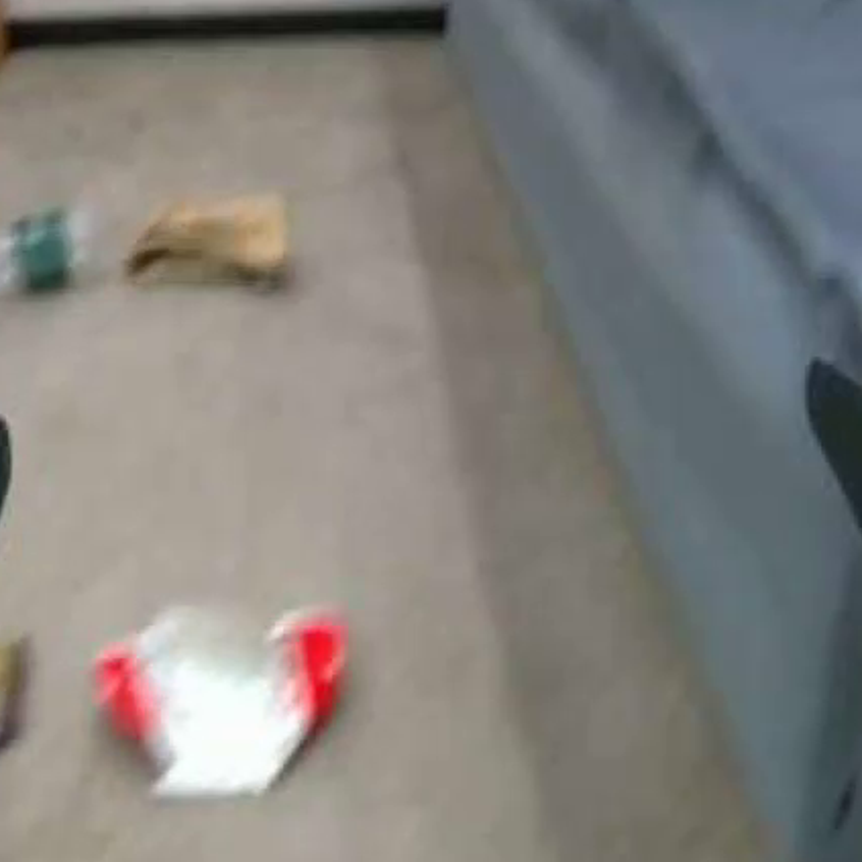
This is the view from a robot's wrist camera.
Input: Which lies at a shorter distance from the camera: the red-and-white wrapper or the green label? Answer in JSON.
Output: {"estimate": "red-and-white wrapper"}
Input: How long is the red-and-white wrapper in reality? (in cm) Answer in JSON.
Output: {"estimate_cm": 14.6}
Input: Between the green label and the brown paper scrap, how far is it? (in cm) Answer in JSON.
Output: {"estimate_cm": 22.1}
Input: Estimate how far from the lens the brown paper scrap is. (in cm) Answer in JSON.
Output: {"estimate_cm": 111.2}
